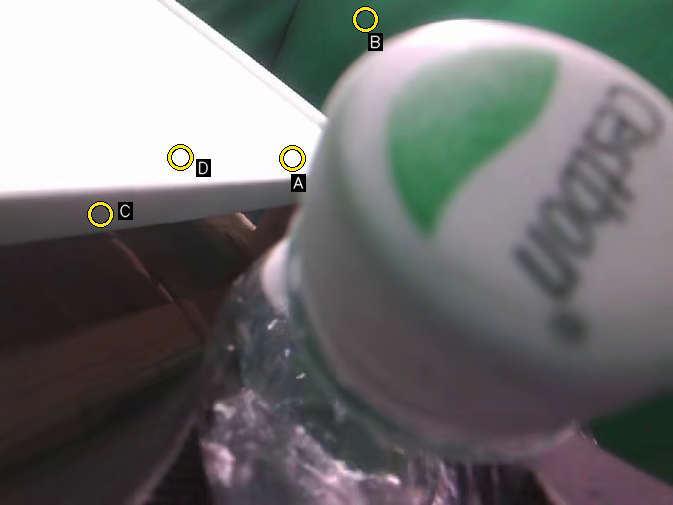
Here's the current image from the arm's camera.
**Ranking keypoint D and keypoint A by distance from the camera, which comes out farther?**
Keypoint A

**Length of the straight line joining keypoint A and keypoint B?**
26.5 cm

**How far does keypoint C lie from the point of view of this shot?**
15.0 cm

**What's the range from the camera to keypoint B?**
46.9 cm

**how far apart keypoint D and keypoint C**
5.0 cm

